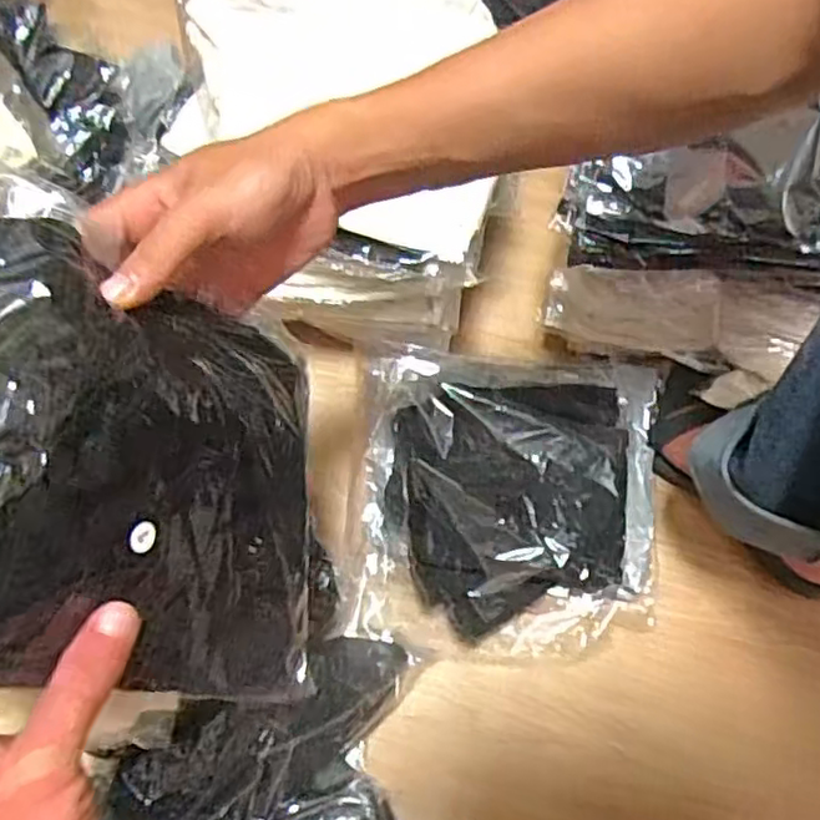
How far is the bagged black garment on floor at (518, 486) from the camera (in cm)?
63.1
